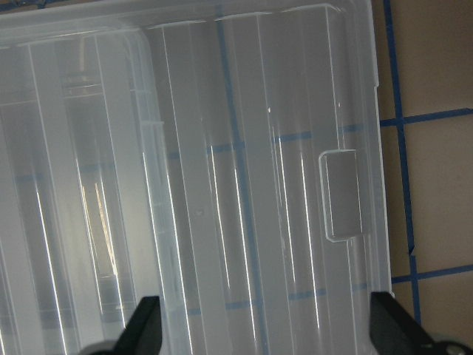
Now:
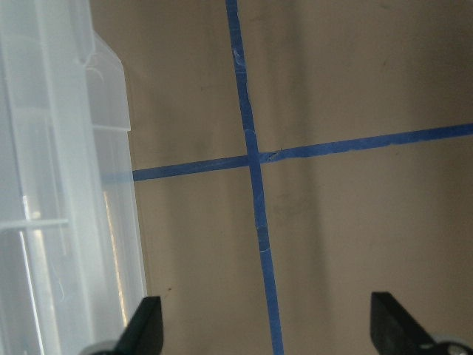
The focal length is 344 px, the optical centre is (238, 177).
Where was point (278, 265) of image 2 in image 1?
[254, 212]
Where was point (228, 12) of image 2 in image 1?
[221, 54]
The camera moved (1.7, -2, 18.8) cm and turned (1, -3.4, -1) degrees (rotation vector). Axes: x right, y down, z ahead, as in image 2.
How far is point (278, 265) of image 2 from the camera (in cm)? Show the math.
Match in image 1: (254, 212)
Lens distortion: small
Without the rotation = (254, 212) rotated by (-1, 3.4, 1) degrees = (274, 219)
Shift in y = 219 - 265 = -46 px
Pixels from centre = 219 - 177 = 42 px
Depth = (focal length * move down - pixels from centre * move ahead) / shift = (344 * (-2) - 42 * 18.8) / (-46) = (-688 - 789.6) / (-46) = -1477.6 / (-46) = 32.1 cm
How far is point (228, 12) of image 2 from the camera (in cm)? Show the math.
Match in image 1: (221, 54)
Lens distortion: small
Without the rotation = (221, 54) rotated by (-1, 3.4, 1) degrees = (244, 61)
Shift in y = 61 - 12 = 49 px
Pixels from centre = 61 - 177 = -116 px
Depth = (focal length * move down - pixels from centre * move ahead) / shift = (344 * (-2) - (-116) * 18.8) / 49 = (-688 - (-2180.8)) / 49 = 1492.8 / 49 = 30.5 cm
